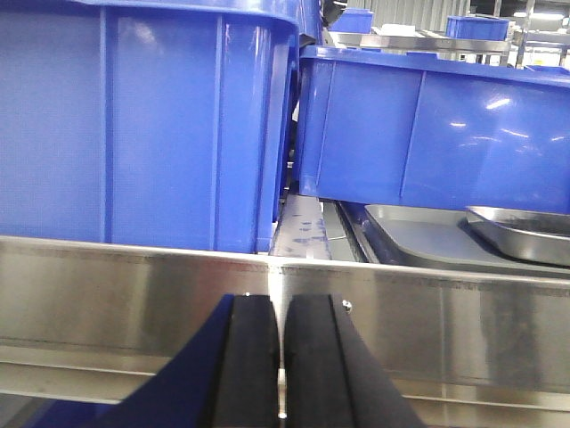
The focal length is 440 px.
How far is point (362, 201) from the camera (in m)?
0.536
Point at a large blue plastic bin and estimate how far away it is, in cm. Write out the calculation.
Position in the image: (419, 131)
Opposite edges: (430, 206), (440, 60)
Size in the image = √((440 − 430)² + (206 − 60)²) = 146 px
Physical size ≈ 16.8 cm
Depth = focal length × physical size / size in the image = 440 × 16.8 / 146 = 50.6 cm
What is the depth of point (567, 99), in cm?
51.6
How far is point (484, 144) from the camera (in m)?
0.522
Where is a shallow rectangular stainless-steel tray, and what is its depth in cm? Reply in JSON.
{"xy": [527, 235], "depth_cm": 37.0}
